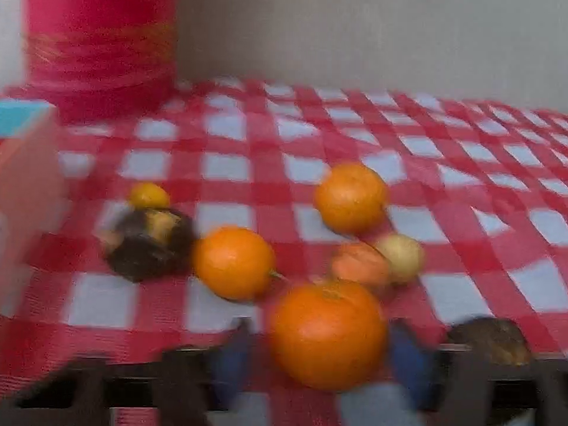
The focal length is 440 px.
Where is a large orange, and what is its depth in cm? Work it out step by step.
Position in the image: (327, 329)
Endpoints: (328, 281), (328, 390)
Apparent span = 390 - 281 = 109 px
True span ≈ 3.8 cm
Depth = focal length * true span / apparent span = 440 * 3.8 / 109 = 15.3 cm
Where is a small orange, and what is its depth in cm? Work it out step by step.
Position in the image: (232, 260)
Endpoints: (207, 234), (264, 291)
Apparent span = sqrt((264 - 207)^2 + (291 - 234)^2) = 81 px
True span ≈ 3.3 cm
Depth = focal length * true span / apparent span = 440 * 3.3 / 81 = 17.9 cm
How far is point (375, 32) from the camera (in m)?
0.47
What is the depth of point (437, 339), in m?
0.18
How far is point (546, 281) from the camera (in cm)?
22.5
